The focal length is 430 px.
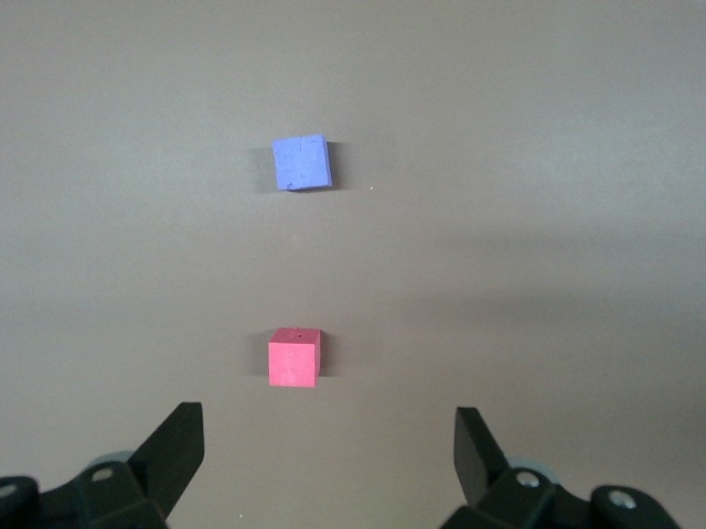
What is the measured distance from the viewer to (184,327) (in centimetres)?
60.3

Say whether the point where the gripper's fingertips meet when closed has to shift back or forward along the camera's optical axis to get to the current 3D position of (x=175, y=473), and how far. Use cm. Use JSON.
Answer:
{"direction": "back", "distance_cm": 3.5}

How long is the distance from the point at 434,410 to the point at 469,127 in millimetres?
393

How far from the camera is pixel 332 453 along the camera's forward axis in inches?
24.81

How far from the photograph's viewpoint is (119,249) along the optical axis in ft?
1.923

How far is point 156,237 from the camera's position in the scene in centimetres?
58.2

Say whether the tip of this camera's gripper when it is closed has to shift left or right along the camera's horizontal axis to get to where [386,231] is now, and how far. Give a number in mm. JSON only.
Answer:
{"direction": "right", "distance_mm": 51}

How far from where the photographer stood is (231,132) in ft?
1.825

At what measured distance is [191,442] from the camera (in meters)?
0.142

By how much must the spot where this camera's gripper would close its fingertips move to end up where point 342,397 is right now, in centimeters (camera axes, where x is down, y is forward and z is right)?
(12.2, 45.1, -1.0)

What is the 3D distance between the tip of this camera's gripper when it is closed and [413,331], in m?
0.441

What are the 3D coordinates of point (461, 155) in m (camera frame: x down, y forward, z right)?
(-0.147, 0.554, 0.137)

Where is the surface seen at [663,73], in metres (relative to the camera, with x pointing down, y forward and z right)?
(-0.246, 0.531, 0.385)

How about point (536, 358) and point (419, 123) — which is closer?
point (419, 123)

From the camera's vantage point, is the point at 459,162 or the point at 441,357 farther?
the point at 441,357

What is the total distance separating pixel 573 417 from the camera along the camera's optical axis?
0.611m

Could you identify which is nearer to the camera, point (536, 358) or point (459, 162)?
point (459, 162)

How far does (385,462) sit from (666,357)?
42.5cm

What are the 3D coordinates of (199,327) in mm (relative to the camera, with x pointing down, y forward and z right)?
(83, 602, -222)

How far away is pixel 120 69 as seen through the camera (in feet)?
1.791

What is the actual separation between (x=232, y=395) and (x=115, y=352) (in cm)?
17.9

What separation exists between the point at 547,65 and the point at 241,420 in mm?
637

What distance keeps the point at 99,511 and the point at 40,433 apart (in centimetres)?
71.6

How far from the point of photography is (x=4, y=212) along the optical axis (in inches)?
22.84

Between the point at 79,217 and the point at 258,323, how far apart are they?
28.3 centimetres
